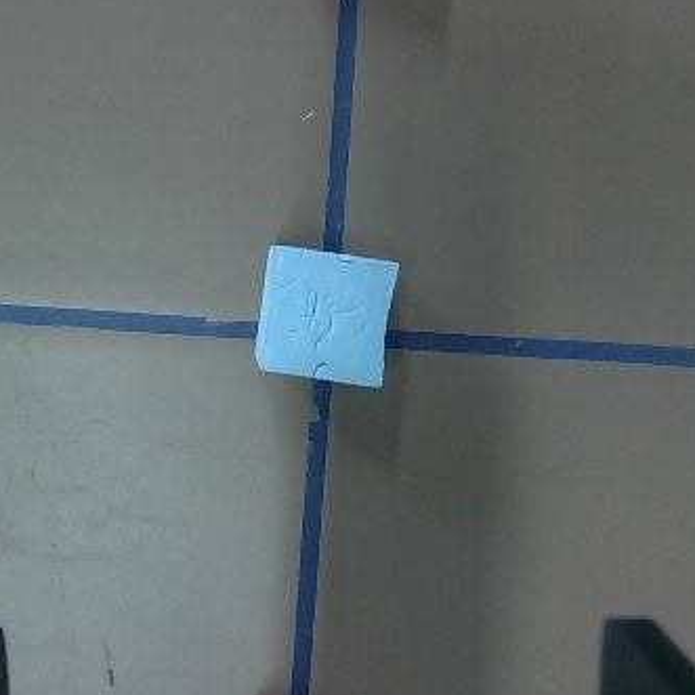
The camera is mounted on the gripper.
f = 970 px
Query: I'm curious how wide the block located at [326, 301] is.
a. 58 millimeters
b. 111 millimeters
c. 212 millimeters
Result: a.
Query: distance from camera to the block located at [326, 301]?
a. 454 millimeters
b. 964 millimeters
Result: a.
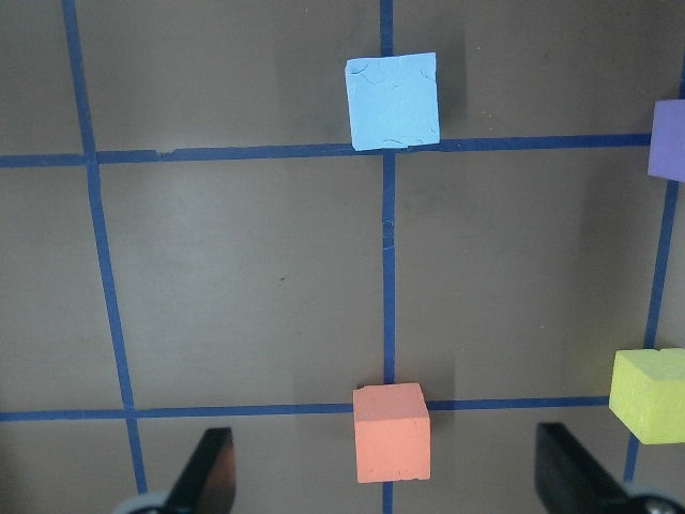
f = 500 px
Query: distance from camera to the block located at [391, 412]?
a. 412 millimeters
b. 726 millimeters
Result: a.
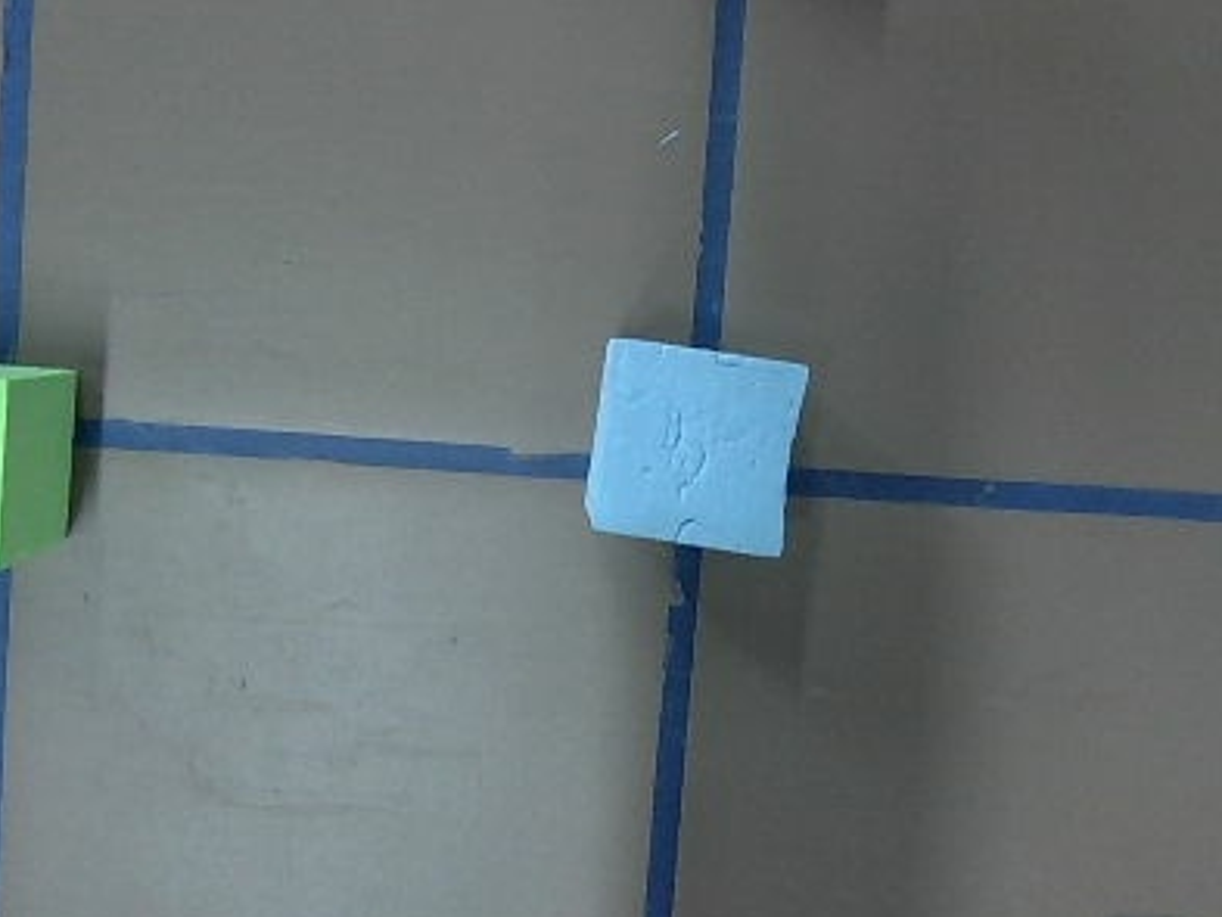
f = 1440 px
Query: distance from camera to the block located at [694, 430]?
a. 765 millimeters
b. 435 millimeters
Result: b.
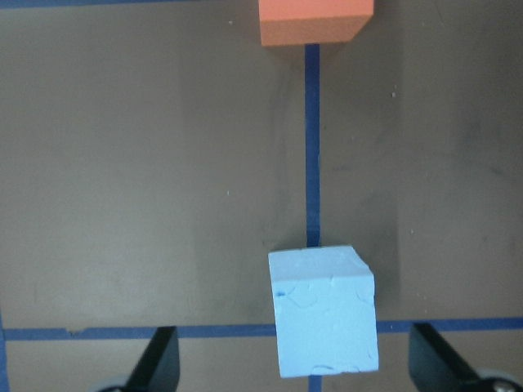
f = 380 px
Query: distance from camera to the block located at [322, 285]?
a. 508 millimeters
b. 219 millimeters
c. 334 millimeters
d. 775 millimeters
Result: b.
